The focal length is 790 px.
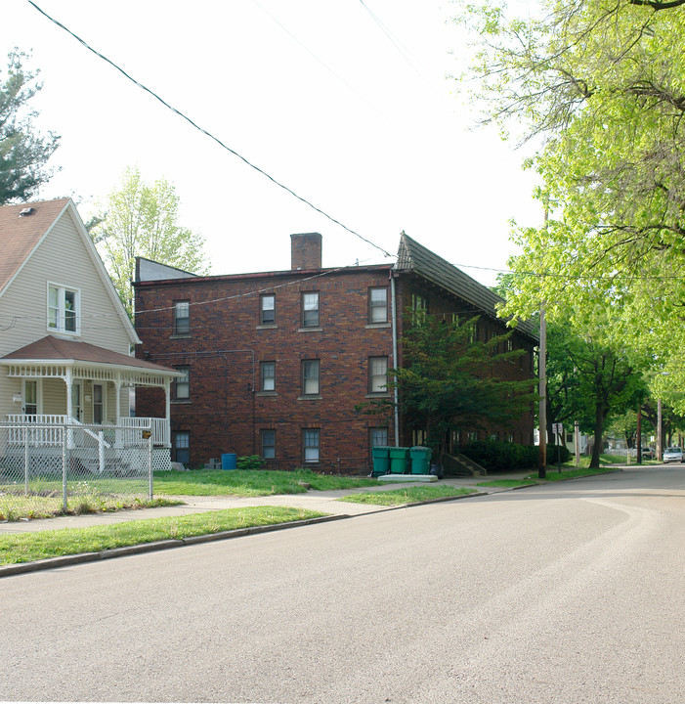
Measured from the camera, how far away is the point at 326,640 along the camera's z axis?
18.7 ft

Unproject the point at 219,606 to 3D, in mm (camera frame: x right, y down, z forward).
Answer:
(-1070, 2211, 6871)

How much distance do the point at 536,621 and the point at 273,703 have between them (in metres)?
2.69

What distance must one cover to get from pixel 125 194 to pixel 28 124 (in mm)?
7094

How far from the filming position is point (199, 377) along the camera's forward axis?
114ft

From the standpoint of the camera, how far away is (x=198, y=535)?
39.7 ft

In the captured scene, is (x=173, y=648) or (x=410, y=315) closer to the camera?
(x=173, y=648)

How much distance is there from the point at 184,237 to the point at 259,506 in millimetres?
35621

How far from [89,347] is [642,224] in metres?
19.2

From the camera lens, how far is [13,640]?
19.1 feet

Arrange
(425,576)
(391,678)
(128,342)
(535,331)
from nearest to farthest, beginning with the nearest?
(391,678), (425,576), (128,342), (535,331)

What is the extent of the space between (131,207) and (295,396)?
69.7 ft

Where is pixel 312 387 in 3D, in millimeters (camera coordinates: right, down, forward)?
(-1272, 1498, 33219)

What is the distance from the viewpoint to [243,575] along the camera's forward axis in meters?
8.52

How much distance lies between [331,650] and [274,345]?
2853 centimetres

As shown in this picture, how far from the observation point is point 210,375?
34.6 meters

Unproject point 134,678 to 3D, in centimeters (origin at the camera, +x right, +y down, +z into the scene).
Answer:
(-128, 200, 486)

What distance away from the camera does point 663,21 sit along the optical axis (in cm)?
1622

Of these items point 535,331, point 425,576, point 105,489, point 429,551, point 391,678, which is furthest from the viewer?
point 535,331

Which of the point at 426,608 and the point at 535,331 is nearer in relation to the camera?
the point at 426,608

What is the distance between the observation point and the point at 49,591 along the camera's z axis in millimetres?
7953

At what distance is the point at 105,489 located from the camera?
630 inches

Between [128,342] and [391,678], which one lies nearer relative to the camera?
[391,678]
